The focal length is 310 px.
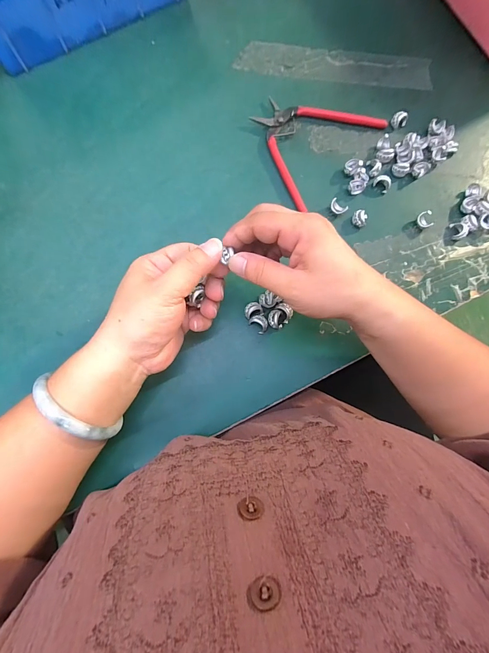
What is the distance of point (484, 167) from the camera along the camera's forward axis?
346 mm

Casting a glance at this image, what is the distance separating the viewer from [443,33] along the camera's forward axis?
0.372 meters

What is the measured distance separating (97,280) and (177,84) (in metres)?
0.236

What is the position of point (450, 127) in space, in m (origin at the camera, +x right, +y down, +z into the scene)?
(0.228, -0.220, 0.343)

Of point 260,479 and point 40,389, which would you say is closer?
point 260,479

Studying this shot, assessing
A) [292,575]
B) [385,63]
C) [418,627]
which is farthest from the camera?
[385,63]

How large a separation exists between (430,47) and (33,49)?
0.441 m

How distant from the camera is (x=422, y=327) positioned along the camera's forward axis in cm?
22.3

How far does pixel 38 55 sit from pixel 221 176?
225 mm

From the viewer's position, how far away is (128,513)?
0.565ft

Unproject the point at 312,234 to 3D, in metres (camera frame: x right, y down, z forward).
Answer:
(0.045, -0.061, 0.206)

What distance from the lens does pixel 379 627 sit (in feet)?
0.404

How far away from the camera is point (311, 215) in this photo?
0.209m

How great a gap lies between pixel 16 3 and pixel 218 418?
16.37 inches

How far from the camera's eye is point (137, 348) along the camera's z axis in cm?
21.1

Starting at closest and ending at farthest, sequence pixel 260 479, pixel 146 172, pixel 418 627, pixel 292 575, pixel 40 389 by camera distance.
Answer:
pixel 418 627, pixel 292 575, pixel 260 479, pixel 40 389, pixel 146 172

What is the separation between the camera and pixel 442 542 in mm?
142

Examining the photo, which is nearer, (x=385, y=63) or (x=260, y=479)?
(x=260, y=479)

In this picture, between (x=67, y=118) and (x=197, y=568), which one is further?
(x=67, y=118)

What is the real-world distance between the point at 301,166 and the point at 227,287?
0.518ft

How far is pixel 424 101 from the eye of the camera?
35.8 centimetres

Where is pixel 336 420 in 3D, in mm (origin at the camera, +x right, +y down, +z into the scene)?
(67, 68, 225)

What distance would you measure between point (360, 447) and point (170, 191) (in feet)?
0.947
